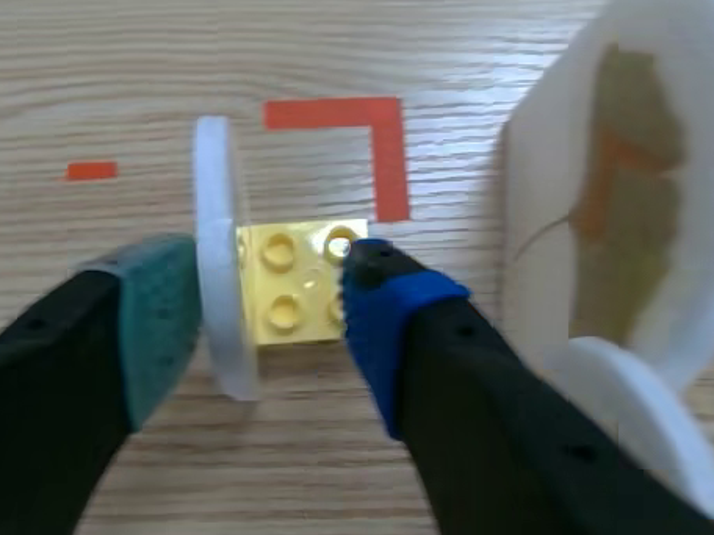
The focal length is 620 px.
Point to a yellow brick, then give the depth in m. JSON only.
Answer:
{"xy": [295, 279], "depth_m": 0.159}

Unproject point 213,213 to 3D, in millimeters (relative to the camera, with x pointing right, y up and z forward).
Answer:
(-29, 11, 123)

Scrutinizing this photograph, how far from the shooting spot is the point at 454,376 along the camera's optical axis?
8.0 centimetres

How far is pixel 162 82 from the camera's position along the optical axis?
7.89 inches

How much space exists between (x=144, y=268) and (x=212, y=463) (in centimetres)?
9.4

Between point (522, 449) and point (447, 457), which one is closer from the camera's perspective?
point (522, 449)

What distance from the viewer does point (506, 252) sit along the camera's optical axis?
0.643 ft

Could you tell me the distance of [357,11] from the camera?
21.0 cm

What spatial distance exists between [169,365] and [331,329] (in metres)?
0.054

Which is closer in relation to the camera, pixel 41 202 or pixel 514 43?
pixel 41 202

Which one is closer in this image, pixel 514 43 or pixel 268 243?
pixel 268 243

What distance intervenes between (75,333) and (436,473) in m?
0.054

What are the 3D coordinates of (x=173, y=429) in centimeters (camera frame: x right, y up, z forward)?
(-5.4, -4.7, 17.9)

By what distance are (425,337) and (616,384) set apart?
44mm

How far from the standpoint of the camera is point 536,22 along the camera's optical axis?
0.700 ft

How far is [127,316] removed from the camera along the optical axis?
0.095 m

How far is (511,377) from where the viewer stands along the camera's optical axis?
0.074 meters

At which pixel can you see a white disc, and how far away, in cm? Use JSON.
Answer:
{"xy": [219, 262], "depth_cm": 11.9}

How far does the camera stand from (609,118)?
0.445 ft
